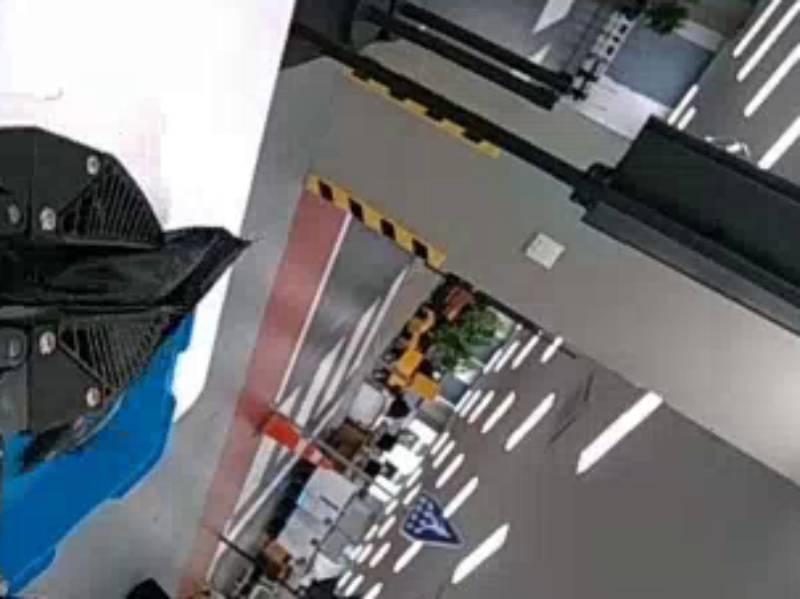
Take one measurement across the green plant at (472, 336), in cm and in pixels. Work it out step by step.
Actual size ≈ 96.0 cm
Endpoints: (433, 344), (495, 332)
Size in pixels = √((495 − 433)² + (344 − 332)²) = 63 px
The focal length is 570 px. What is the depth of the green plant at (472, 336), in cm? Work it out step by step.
Depth = focal length × actual size ÷ size in pixels = 570 × 96.0 ÷ 63 = 868.6 cm
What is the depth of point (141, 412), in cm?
63.8
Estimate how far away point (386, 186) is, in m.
2.743
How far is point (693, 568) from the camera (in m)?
2.901
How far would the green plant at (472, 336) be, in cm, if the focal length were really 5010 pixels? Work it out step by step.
Depth = focal length × actual size ÷ size in pixels = 5010 × 96.0 ÷ 63 = 7634.3 cm
